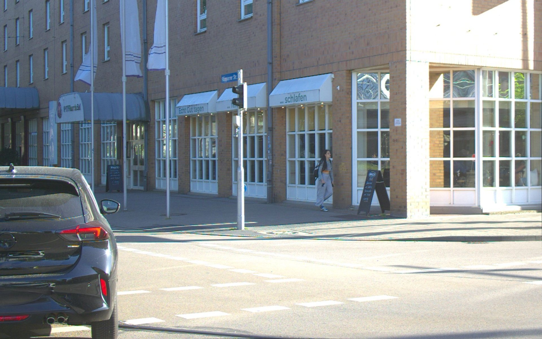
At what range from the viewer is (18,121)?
217 ft

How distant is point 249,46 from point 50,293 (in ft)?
83.6

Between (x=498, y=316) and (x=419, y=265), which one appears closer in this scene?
(x=498, y=316)

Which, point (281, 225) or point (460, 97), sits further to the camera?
point (460, 97)

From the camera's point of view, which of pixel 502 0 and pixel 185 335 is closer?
pixel 185 335

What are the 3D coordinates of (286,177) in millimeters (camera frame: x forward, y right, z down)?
(29828, 534, 351)

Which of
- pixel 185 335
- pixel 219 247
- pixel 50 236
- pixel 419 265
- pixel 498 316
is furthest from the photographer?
pixel 219 247

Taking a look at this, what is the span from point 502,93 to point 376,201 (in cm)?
464

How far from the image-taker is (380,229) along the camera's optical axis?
2168 centimetres

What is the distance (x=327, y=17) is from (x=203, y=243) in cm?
1046

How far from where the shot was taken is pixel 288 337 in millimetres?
8444

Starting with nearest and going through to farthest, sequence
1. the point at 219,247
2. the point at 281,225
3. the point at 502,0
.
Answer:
the point at 219,247 < the point at 281,225 < the point at 502,0

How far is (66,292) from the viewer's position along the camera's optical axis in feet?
22.7

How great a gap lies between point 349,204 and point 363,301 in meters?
16.1

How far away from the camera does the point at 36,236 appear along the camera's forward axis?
705cm

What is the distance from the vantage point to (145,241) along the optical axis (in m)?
19.8

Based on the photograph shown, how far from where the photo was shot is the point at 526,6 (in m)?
25.9

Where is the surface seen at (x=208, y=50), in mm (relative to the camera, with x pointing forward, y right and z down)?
(35236, -2202, -4185)

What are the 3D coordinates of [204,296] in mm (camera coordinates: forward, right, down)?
(11069, -736, 1483)

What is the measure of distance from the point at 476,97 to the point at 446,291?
14.9 m

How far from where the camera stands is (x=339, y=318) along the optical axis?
31.1 ft

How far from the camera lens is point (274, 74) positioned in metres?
30.5

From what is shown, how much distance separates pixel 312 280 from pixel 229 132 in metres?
21.4
